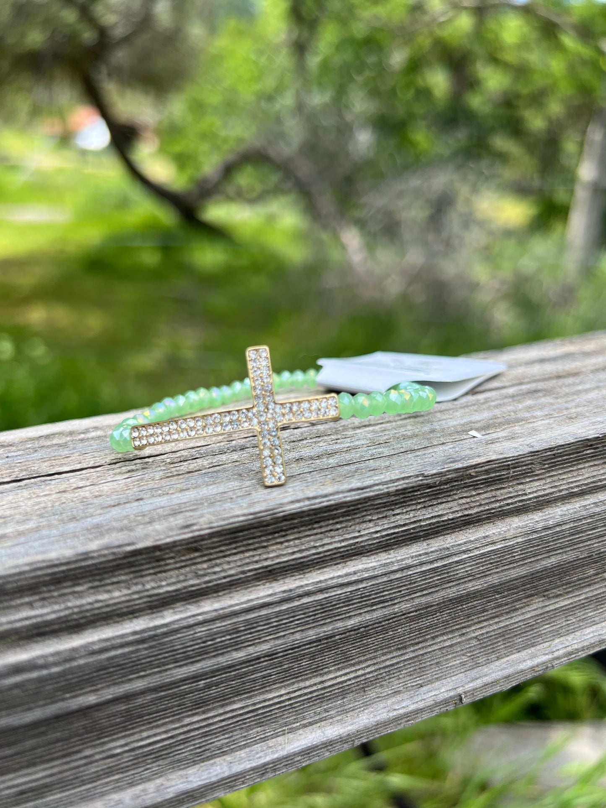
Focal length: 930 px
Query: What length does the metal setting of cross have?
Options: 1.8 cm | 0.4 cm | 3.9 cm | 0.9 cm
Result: 3.9 cm
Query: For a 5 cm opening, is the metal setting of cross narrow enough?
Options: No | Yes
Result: Yes
